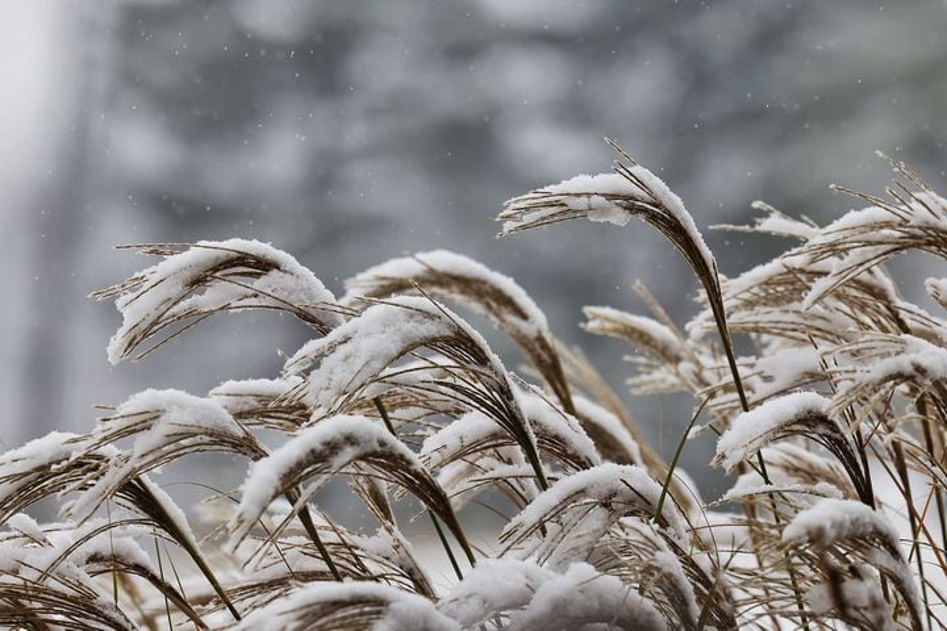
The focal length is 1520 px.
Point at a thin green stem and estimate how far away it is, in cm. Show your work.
Pixel: (676, 458)
Edge pixels: (655, 518), (708, 397)
Span in pixels = sqrt((708 - 655)^2 + (518 - 397)^2) = 132 px
True span: about 9.4 cm
Depth = focal length * true span / span in pixels = 1520 * 9.4 / 132 = 108.2 cm
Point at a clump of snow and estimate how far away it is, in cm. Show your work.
Pixel: (187, 276)
Edge pixels: (116, 305), (311, 271)
Span in pixels = sqrt((311 - 116)^2 + (305 - 271)^2) = 198 px
True span: about 14.7 cm
Depth = focal length * true span / span in pixels = 1520 * 14.7 / 198 = 112.8 cm
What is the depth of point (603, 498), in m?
1.052
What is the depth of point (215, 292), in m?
1.172
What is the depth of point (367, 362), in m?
1.015
